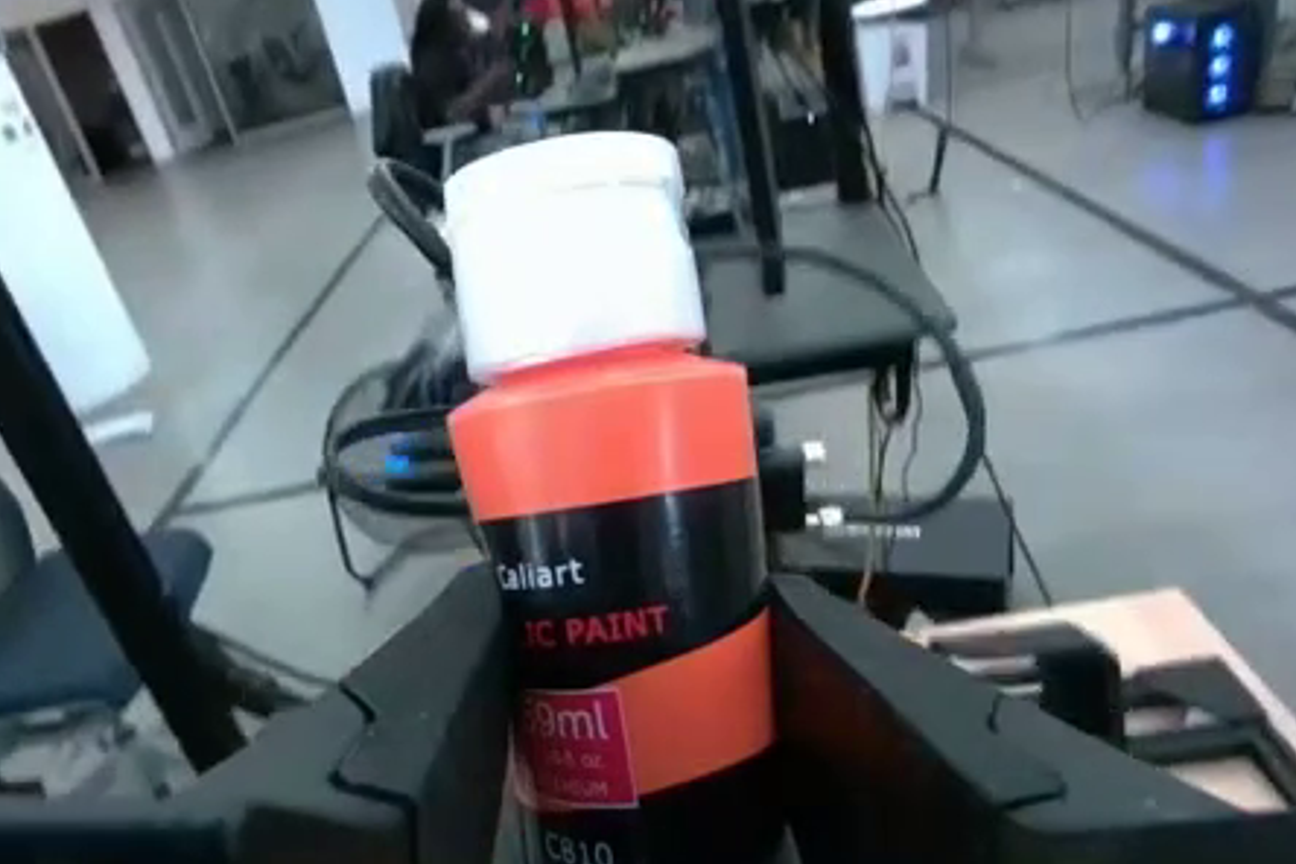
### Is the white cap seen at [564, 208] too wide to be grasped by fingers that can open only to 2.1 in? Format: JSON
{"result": false}

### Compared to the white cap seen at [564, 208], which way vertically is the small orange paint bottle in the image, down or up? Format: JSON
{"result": "down"}

